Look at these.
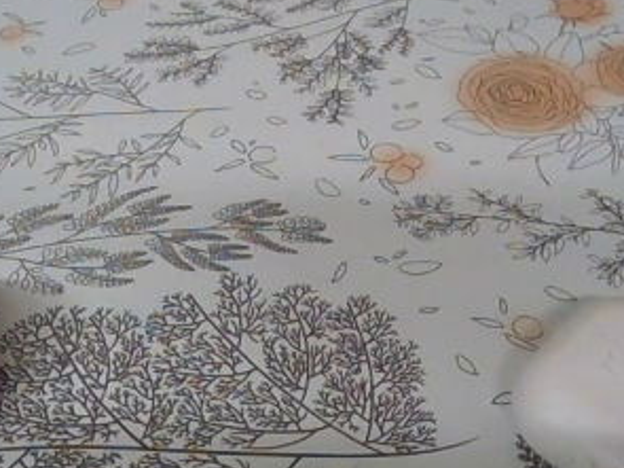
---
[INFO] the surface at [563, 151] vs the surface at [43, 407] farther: surface at [563, 151]
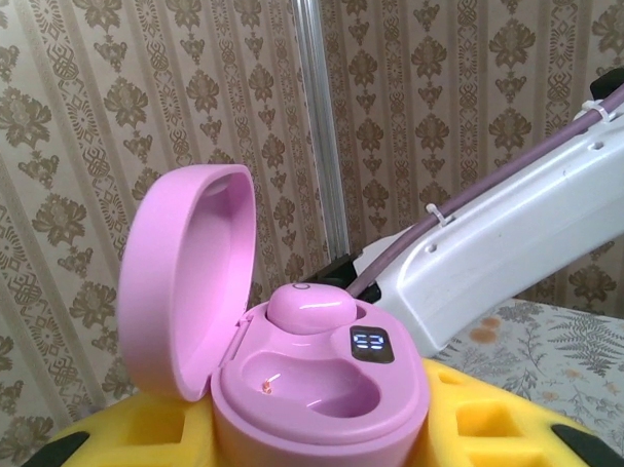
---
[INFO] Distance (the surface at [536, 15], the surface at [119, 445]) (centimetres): 75.7
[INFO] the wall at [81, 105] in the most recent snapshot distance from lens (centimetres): 55.4
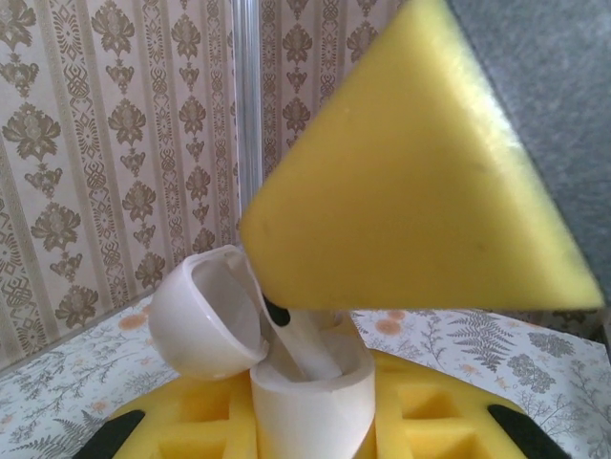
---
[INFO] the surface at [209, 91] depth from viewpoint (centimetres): 73.8
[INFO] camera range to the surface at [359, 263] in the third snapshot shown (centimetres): 4.2
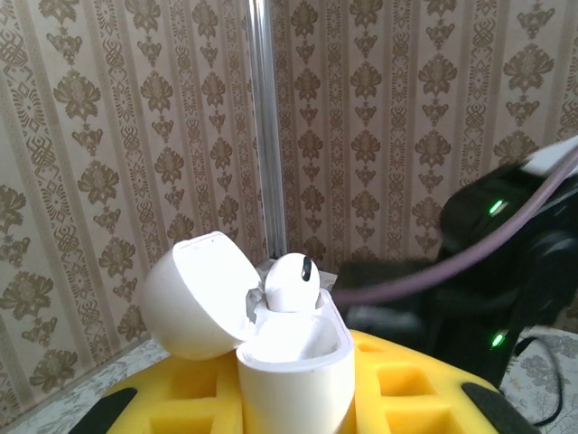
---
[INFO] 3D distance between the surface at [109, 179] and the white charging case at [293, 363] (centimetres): 62.3
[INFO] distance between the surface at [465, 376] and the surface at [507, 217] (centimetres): 16.5
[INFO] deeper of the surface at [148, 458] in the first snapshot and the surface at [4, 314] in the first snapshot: surface at [4, 314] in the first snapshot
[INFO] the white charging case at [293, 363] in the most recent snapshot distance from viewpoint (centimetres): 5.5
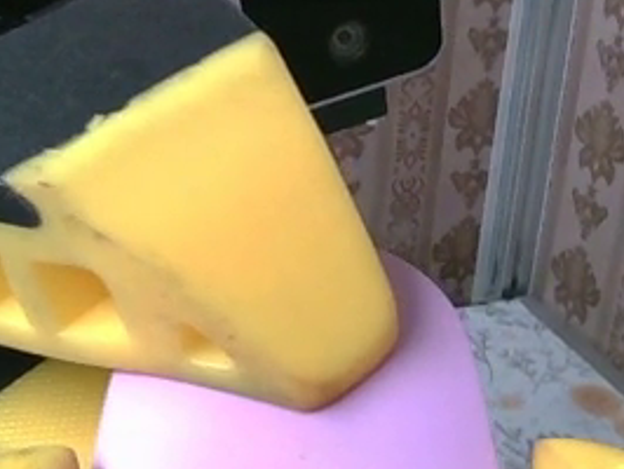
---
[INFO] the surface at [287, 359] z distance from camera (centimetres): 9.1
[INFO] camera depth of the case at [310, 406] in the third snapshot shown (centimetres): 5.3
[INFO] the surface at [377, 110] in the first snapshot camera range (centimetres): 26.3
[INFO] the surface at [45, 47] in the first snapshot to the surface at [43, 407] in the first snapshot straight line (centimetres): 14.9
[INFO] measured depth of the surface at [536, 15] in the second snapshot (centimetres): 60.9
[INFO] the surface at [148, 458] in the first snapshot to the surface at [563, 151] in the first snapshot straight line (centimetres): 14.9
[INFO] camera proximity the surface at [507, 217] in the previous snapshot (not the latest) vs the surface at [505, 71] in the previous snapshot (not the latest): surface at [507, 217] in the previous snapshot (not the latest)
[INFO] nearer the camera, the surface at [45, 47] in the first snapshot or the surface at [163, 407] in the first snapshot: surface at [163, 407] in the first snapshot
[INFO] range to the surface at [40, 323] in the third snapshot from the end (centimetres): 54.6
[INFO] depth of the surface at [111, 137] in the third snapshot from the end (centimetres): 58.3
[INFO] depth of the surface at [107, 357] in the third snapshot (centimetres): 51.8
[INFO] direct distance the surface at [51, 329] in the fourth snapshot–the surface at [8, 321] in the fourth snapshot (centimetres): 6.1
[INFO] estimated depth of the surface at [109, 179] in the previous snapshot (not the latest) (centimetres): 59.0
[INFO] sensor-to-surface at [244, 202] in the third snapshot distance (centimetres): 89.7
